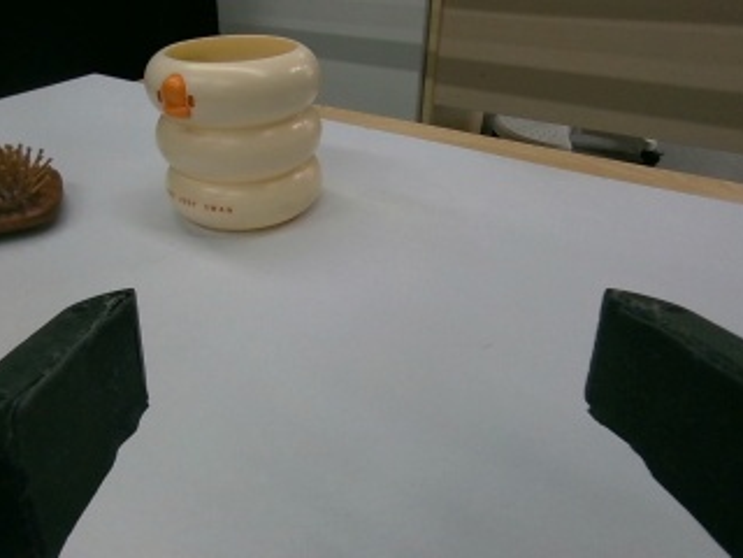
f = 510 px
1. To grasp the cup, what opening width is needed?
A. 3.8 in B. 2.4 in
A
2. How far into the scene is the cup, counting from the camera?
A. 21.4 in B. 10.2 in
B
